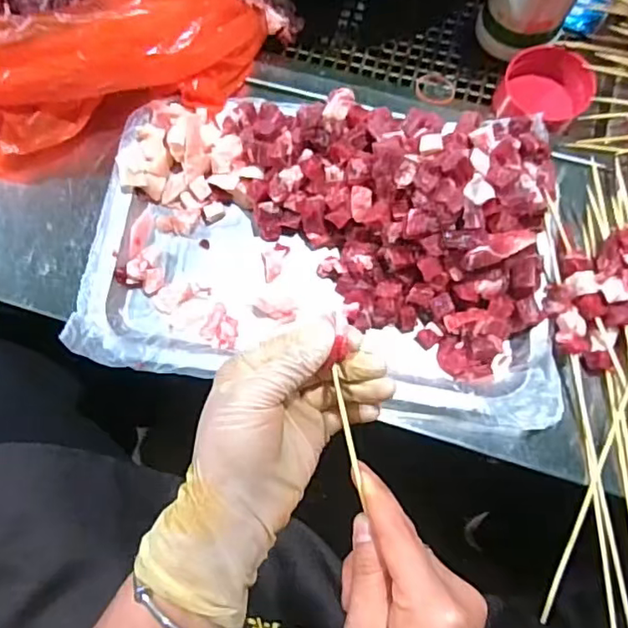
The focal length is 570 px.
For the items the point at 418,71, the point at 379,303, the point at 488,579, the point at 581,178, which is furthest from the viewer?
the point at 488,579

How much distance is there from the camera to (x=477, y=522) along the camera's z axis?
0.797m

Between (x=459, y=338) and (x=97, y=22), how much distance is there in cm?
32.0

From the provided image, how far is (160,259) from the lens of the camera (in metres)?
0.400

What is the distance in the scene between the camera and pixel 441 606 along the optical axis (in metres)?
0.247

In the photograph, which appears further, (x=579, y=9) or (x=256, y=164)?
(x=579, y=9)

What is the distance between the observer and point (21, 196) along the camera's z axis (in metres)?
0.413

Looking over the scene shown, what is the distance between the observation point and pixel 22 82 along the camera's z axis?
15.16 inches

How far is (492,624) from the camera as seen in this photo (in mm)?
455

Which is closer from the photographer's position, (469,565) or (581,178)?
(581,178)

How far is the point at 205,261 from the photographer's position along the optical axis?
41.0 centimetres

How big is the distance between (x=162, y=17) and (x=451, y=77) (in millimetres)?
240

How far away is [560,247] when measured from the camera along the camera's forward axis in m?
0.409

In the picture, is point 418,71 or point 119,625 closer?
point 119,625

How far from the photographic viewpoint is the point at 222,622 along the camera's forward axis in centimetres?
27.3

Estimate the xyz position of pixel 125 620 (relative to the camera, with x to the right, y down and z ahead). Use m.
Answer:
(-0.093, 0.151, 0.264)

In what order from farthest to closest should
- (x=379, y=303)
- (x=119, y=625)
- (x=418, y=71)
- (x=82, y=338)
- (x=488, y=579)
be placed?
(x=488, y=579) → (x=418, y=71) → (x=379, y=303) → (x=82, y=338) → (x=119, y=625)

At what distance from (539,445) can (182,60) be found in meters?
0.360

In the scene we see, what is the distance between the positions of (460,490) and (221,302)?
0.554 meters

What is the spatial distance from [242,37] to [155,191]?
13.5 centimetres

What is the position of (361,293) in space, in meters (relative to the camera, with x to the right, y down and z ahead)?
(0.029, -0.013, 0.398)

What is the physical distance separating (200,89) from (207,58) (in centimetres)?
2.2

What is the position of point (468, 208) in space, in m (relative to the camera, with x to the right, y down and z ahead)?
(0.090, -0.063, 0.362)
